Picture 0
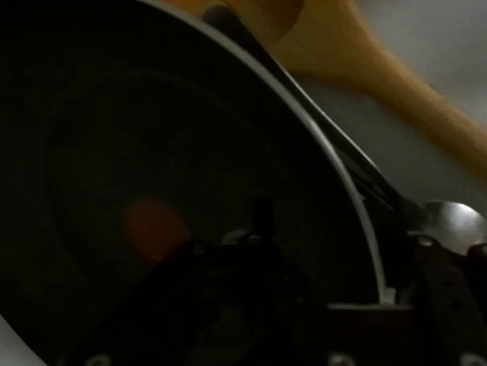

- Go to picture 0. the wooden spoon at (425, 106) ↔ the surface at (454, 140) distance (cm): 2.0
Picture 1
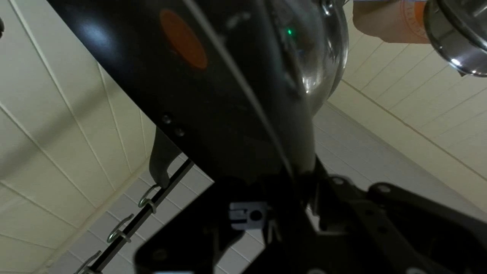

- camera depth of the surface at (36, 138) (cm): 50.2
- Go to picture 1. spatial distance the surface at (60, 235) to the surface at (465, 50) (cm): 111.9
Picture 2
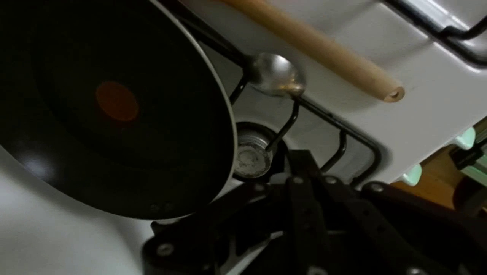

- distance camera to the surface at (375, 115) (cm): 26.5
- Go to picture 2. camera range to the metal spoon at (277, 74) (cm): 25.4
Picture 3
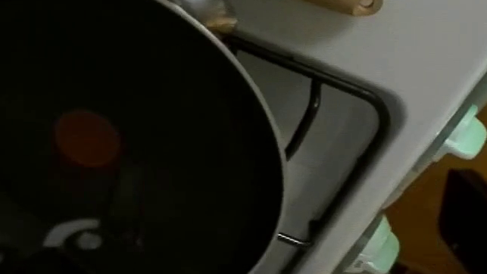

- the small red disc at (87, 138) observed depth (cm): 36.6
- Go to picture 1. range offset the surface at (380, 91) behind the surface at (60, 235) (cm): 47.9
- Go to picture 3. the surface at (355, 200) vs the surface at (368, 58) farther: surface at (355, 200)
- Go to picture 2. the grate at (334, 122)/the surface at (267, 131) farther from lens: surface at (267, 131)
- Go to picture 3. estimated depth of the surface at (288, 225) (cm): 42.7
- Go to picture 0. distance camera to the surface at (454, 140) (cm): 16.3
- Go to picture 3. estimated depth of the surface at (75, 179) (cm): 38.6
